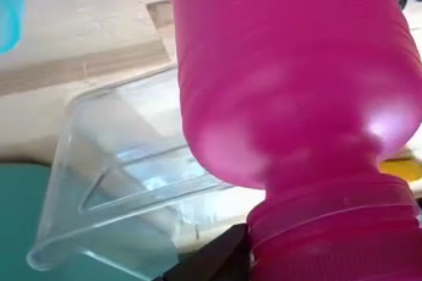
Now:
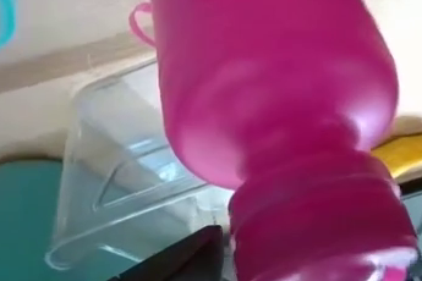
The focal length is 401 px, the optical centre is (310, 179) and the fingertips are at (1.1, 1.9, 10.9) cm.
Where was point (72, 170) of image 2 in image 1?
[60, 173]
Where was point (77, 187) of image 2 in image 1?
[63, 190]
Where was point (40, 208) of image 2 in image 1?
[25, 209]
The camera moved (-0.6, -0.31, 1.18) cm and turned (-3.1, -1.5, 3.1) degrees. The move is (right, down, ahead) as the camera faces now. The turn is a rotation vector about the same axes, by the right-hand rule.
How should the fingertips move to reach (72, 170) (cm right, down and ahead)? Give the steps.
In image 1: (60, 173)
Lens distortion: small
Corrected for the turn = (60, 173) rotated by (3.1, 1.5, -3.1) degrees = (73, 165)
Disparity in y = 165 − 170 = -5 px, too small to triangulate
Estimated depth ≈ 22.7 cm
Right of the camera = (x − centre x) × depth ÷ focal length = (72 − 310) × 22.7 ÷ 401 = -13.5 cm
Down from the camera = (y − centre y) × depth ÷ focal length = (170 − 179) × 22.7 ÷ 401 = -0.5 cm
From the fingertips = (right, down, depth) − fingertips = (-13.5, -0.5, 22.7) − (1.1, 1.9, 10.9) = (-14.6, -2.4, 11.8) cm
Between the fingers? no
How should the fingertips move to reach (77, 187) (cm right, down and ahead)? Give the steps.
In image 1: (63, 190)
Lens distortion: small
Corrected for the turn = (63, 190) rotated by (3.1, 1.5, -3.1) degrees = (78, 181)
Disparity in y = 181 − 187 = -6 px, too small to triangulate
Estimated depth ≈ 21.9 cm
Right of the camera ≈ -12.9 cm
Down from the camera ≈ 0.5 cm
From the fingertips = (right, down, depth) − fingertips = (-12.9, 0.5, 21.9) − (1.1, 1.9, 10.9) = (-14.0, -1.4, 11.0) cm
Between the fingers? no
